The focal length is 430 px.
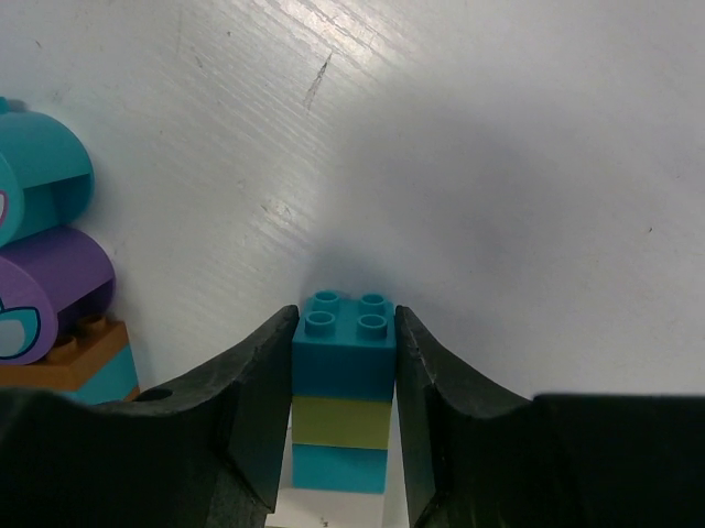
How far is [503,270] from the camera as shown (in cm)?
14.4

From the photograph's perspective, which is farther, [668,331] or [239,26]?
[668,331]

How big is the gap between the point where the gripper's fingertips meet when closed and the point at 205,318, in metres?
0.05

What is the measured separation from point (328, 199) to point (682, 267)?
0.385 feet

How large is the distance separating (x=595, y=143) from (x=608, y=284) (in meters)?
0.05

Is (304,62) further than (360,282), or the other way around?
(360,282)

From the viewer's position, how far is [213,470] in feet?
0.21

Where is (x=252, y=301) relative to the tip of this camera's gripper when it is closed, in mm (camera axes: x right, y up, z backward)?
(-33, 4, -5)

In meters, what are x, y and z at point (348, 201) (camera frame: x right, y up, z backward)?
(-0.004, 0.019, -0.139)

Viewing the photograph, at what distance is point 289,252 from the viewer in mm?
147

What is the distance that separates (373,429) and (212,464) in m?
0.08

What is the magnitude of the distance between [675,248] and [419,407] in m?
0.11

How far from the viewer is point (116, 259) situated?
0.499 ft

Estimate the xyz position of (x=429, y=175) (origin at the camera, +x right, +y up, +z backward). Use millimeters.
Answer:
(21, 27, -135)

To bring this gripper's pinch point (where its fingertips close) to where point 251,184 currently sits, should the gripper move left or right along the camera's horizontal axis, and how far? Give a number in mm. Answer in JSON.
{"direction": "left", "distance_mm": 30}

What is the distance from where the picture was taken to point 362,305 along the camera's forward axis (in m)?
0.14

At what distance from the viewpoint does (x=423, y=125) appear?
5.11 inches

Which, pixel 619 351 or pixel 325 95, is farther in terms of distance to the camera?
pixel 619 351

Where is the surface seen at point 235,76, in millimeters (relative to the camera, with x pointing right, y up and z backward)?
(-38, 55, -128)

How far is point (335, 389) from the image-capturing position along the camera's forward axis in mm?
129

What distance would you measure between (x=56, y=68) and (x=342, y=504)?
193 millimetres

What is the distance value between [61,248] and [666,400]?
0.16 meters

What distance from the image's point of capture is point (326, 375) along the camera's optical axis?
12.7 centimetres

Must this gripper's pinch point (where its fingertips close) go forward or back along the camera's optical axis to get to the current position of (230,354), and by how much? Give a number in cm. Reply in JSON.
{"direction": "back", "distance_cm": 5.1}

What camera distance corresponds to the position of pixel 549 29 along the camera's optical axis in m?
0.12
